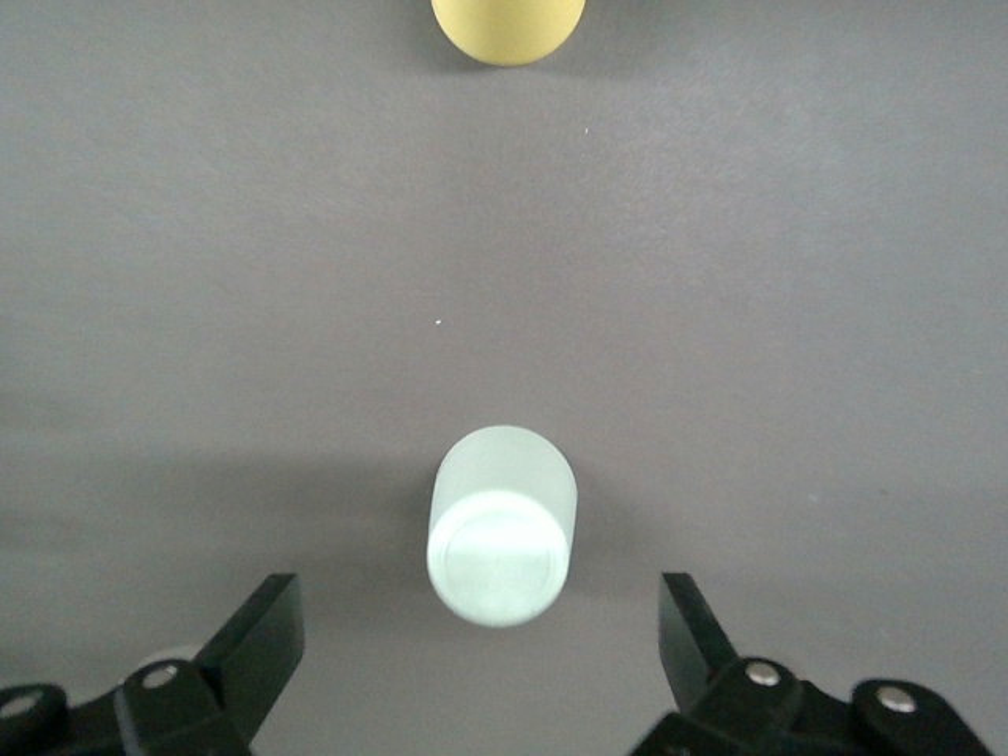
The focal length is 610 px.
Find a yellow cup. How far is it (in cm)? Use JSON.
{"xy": [501, 32], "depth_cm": 27.2}
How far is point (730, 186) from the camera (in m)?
0.304
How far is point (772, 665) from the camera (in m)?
0.105
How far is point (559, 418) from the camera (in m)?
0.320
